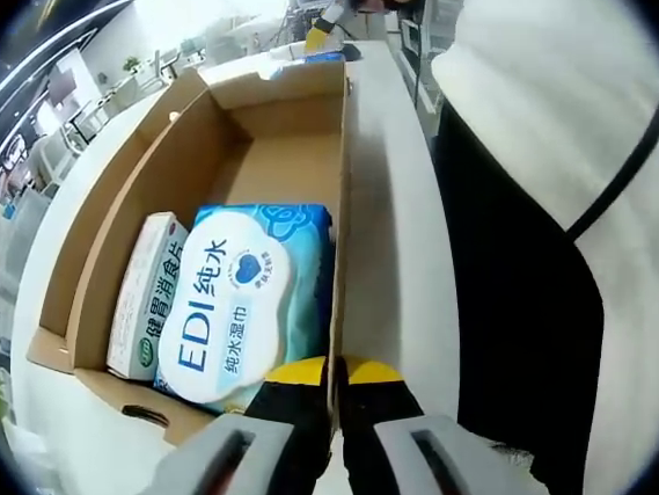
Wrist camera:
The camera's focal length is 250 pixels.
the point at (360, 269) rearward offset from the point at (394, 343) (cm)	3
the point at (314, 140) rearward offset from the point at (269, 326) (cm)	15
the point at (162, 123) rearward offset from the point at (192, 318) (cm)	13
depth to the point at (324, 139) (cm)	26
